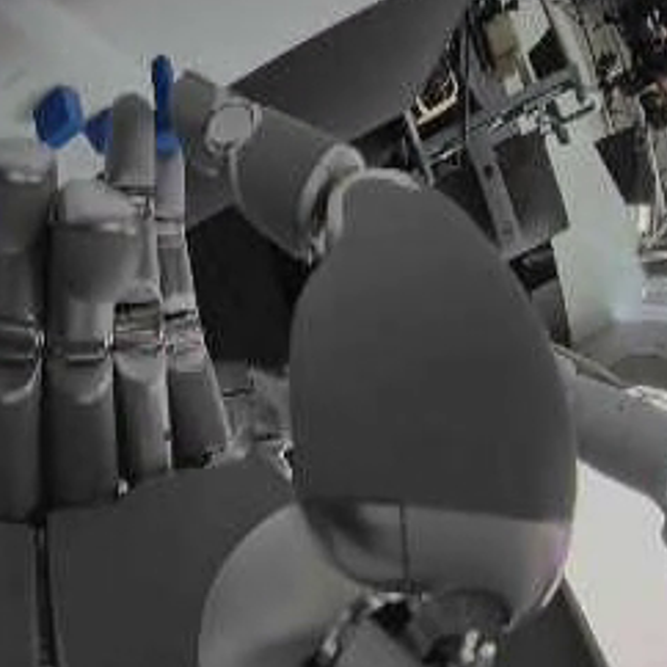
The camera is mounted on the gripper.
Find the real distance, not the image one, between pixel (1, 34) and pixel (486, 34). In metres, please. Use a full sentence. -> Pixel (1, 34) and pixel (486, 34) are 1.456 metres apart.
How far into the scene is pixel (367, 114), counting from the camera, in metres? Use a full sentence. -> Relative to the camera, pixel (367, 114) sits at a depth of 0.518 metres.
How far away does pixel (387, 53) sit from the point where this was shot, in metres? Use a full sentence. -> Pixel (387, 53) sits 0.322 metres from the camera.
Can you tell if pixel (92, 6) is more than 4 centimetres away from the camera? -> yes
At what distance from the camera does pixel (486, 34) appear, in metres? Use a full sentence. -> In camera coordinates, pixel (486, 34) has a depth of 1.115 metres.
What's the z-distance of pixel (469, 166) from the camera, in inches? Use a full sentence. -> Relative to the camera, pixel (469, 166) sits at a depth of 50.0 inches.
